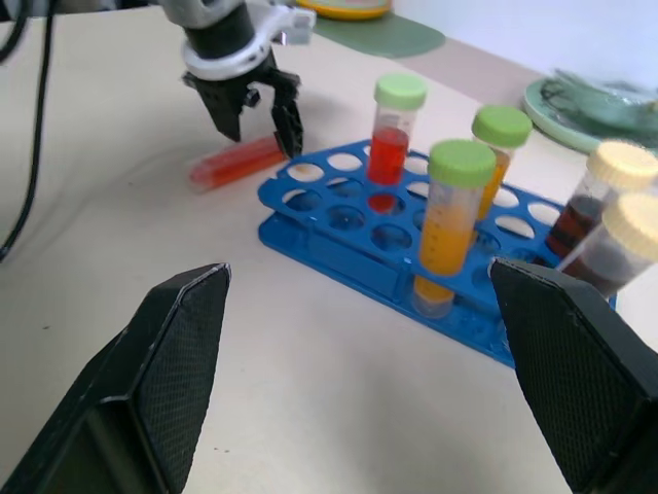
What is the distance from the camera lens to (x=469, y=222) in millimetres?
222

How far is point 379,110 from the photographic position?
27.2cm

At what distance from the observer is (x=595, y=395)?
63mm

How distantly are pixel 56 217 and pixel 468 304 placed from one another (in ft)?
1.01

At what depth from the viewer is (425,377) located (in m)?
0.24

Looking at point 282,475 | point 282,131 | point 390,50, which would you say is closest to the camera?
point 282,475

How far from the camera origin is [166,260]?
0.949 feet

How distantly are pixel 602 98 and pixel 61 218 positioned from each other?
0.56 m

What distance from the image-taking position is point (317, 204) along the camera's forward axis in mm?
287

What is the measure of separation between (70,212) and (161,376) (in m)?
0.31

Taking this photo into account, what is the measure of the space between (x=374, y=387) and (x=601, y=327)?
0.602 ft

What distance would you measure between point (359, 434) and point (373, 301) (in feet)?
0.31

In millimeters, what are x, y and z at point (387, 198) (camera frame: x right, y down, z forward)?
(47, -35, 303)

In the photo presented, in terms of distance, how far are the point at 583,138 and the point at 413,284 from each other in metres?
0.34

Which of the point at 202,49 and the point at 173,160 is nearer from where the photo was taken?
the point at 202,49

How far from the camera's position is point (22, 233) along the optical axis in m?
0.29

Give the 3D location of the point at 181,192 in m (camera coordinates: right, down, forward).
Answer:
(-0.120, -0.045, 0.343)

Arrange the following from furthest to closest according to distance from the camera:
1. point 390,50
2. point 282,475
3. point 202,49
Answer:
point 390,50 → point 202,49 → point 282,475

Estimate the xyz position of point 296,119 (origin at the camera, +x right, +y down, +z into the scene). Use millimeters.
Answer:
(-23, -106, 342)

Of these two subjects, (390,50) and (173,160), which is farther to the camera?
(390,50)

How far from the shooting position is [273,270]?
0.29 meters

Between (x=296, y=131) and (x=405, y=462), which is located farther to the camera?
(x=296, y=131)

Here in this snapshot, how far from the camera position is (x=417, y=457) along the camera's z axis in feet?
0.68
